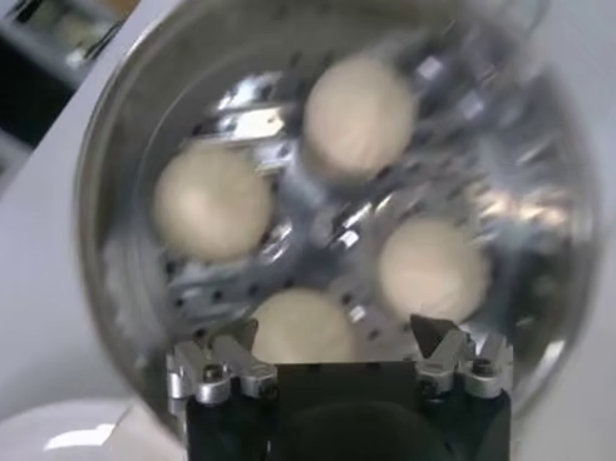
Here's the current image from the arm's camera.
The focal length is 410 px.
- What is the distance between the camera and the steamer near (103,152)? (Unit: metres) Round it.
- 0.22 m
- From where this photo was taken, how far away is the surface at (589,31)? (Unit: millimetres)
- 515 mm
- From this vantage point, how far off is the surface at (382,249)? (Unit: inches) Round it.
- 12 in
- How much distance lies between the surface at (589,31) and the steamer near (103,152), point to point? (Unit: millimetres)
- 593 mm
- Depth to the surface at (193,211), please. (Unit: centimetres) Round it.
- 24 cm
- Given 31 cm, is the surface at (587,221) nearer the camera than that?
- yep
